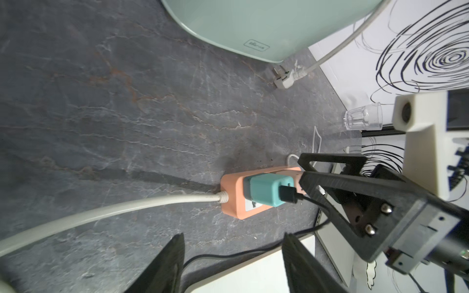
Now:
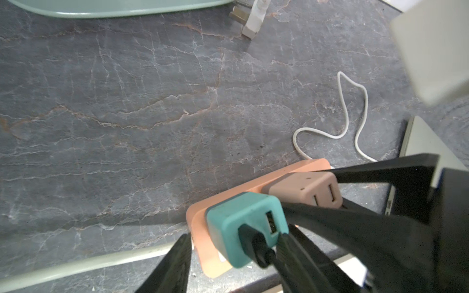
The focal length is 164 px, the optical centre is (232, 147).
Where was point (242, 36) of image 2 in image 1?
[273, 84]
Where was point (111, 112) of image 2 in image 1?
[200, 110]
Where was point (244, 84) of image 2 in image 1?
[269, 116]
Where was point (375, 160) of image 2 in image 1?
hidden
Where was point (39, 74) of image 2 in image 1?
[162, 66]
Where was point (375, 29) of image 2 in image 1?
[328, 103]
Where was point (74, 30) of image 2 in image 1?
[187, 41]
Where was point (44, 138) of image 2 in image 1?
[157, 115]
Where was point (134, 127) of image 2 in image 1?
[211, 125]
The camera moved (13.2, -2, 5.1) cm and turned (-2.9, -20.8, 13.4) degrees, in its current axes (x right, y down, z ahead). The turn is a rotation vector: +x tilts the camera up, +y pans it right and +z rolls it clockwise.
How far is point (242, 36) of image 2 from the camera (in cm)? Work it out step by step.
Same point in image 1: (273, 84)
Lens distortion: small, but non-square pixels can throw off triangulation
Estimated depth ≈ 20.0 cm
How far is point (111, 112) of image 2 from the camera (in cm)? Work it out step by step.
Same point in image 1: (200, 110)
Lens distortion: small
Without the rotation = (200, 110) rotated by (2.9, 20.8, -13.4) degrees = (251, 103)
Parallax in x = 251 - 111 = 140 px
Pixels from centre = 251 - 232 = 19 px
Depth = (focal length * move right - pixels from centre * move ahead) / parallax = (164 * 13.2 - 19 * 5.1) / 140 = (2164.8 - 96.9) / 140 = 2067.9 / 140 = 14.8 cm
